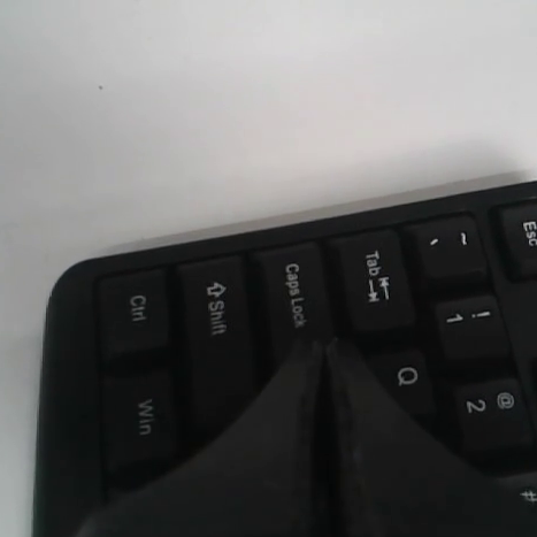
Tell me the up/down offset of the key located at <380, 305> relative to the end effector's line of sight in the wrist image. 0.016 m up
Robot self-check: advance 0.04 m in gripper direction; still short of the keyboard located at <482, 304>? Yes or no? no
vertical offset, wrist-cam image, gripper line to the keyboard 0.017 m up
Is the keyboard left or right of the gripper, and by how much? 0.037 m right
How far must you still advance to be level with the key located at <380, 305>? approximately 0.018 m
sideways offset the key located at <380, 305> vs gripper 0.013 m right
